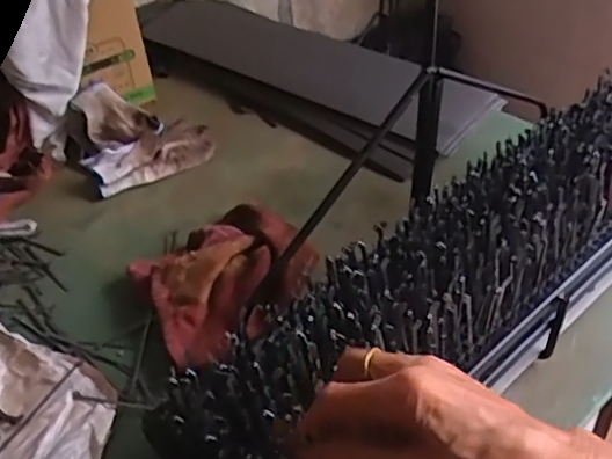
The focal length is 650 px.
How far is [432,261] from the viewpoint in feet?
1.676

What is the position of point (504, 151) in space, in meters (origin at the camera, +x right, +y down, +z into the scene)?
(0.194, -0.076, 0.636)

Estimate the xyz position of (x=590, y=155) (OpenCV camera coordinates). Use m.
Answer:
(0.262, -0.068, 0.602)

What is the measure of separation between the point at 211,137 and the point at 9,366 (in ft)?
1.543

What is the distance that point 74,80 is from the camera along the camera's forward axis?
0.922 metres

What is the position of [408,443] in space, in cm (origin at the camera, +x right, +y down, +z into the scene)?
(5.0, 10.4, 31.8)

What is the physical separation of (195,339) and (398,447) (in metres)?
0.327

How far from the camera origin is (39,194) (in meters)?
0.841

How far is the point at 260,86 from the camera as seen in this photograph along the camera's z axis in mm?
1049

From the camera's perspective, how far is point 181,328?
624 mm

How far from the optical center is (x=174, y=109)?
3.447ft

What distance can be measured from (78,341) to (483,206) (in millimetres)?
414

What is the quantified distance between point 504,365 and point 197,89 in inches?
28.90

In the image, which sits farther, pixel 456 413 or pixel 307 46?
pixel 307 46

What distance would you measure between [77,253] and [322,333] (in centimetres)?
41.7

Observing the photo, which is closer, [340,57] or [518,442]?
[518,442]

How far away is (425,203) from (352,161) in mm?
321

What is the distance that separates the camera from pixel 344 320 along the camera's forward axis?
1.543 feet

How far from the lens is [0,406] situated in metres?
0.590

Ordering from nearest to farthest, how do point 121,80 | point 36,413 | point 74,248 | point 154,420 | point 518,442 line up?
point 518,442 → point 154,420 → point 36,413 → point 74,248 → point 121,80

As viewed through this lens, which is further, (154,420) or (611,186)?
(611,186)

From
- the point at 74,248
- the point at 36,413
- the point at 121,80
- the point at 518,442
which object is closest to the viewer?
the point at 518,442

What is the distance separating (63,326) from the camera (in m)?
0.676
